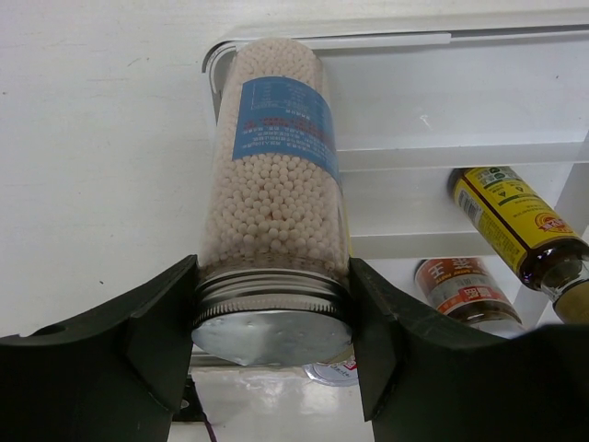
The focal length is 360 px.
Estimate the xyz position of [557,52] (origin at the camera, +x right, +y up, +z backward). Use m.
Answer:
(0.174, 0.111, -0.230)

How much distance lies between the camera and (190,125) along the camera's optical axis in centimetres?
26.8

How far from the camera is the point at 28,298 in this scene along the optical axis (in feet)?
1.236

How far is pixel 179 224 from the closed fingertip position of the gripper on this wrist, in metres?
0.192

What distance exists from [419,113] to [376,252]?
0.394ft

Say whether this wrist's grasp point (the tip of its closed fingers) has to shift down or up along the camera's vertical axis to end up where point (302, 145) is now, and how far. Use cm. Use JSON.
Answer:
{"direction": "up", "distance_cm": 5.0}

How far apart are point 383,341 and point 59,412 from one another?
0.231ft

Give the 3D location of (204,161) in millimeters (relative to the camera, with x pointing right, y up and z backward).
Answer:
(-65, 49, -284)

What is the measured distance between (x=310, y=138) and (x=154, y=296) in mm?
93

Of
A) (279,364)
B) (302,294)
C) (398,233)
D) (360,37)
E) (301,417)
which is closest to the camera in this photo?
(302,294)

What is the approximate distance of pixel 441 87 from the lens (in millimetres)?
243

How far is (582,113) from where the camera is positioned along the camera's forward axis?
25.1 centimetres

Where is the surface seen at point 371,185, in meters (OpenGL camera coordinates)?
(0.066, 0.031, -0.285)

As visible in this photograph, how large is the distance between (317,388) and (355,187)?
283 millimetres

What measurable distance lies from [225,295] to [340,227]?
54 mm

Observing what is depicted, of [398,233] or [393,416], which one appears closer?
[393,416]

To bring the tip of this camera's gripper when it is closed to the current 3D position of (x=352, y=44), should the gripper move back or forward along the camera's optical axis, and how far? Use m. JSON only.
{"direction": "forward", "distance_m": 0.046}

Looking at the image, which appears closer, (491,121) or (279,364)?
(279,364)

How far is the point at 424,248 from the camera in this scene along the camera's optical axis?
1.007ft

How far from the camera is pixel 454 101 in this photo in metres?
0.248

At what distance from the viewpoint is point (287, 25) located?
0.750ft

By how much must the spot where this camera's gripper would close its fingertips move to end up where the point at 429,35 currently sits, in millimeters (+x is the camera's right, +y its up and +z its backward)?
(81, 118, -42)

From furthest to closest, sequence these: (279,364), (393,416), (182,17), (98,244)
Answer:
(98,244) → (182,17) → (279,364) → (393,416)

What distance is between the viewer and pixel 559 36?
0.225m

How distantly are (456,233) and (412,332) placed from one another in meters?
0.262

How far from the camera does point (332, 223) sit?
0.139 meters

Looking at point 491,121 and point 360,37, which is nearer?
point 360,37
